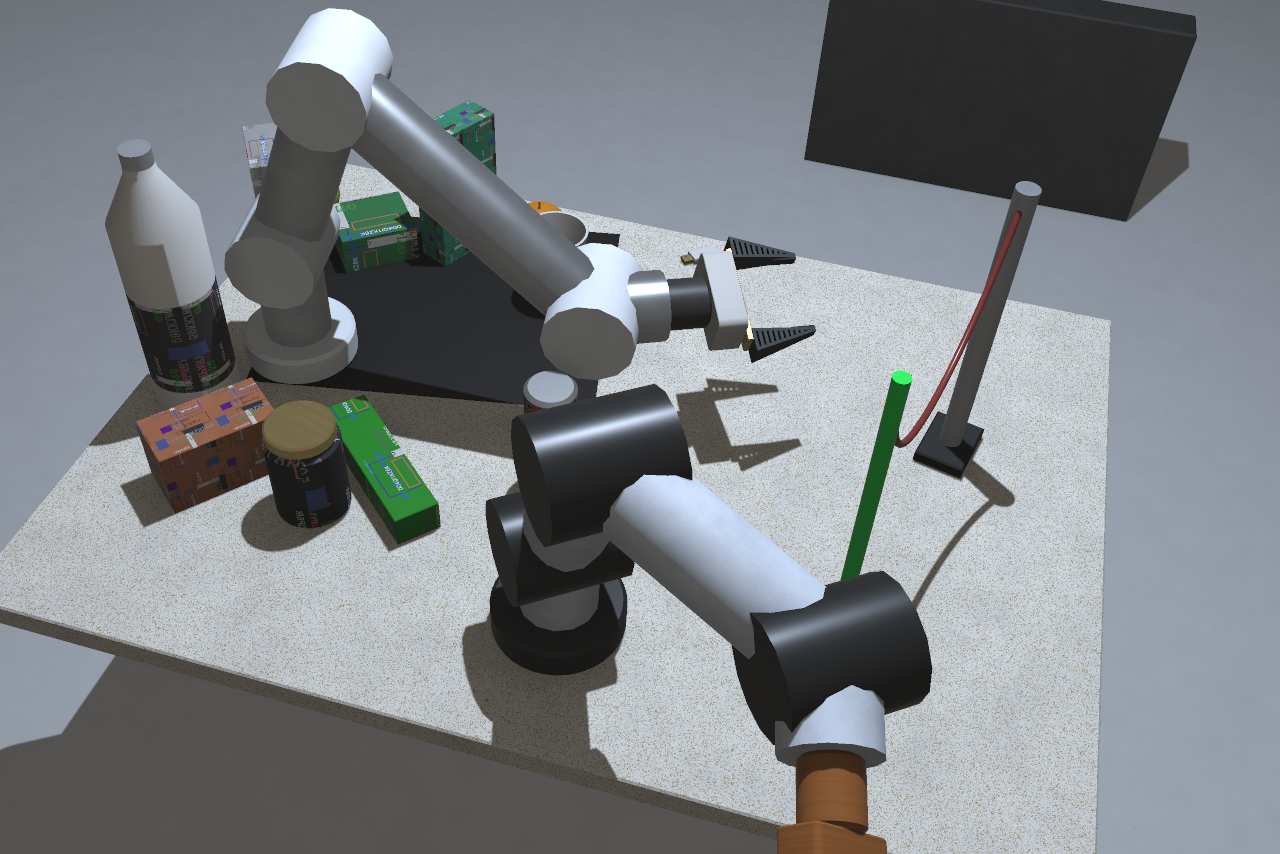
**Question:** Could you estimate how far the surface at (306, 492) is from the camera? Give it in m. Round it.
**Answer:** About 1.2 m from the camera.

**Question:** Could you tell me how far apart the bottle seen at (169, 281) and the box seen at (385, 471) really are? Give it in m. Round it.
**Answer:** Straight line: 0.3 m.

**Question:** Work out how far the bottle seen at (169, 281) is from the camera's viewpoint. Give it in m. Round it.
**Answer:** Maybe 1.2 m.

**Question:** How far would I have to move to get from the surface at (521, 538) to the surface at (861, 602) in a straight line? Give it in m. Round it.
**Answer:** Roughly 0.3 m in a straight line.

**Question:** I'd like the distance from the camera to the surface at (554, 305). Give it in m. Round it.
**Answer:** About 1.2 m from the camera.

**Question:** Between the surface at (861, 602) and the box seen at (385, 471), which is at greater depth?
**Answer:** The box seen at (385, 471) sits farther back.

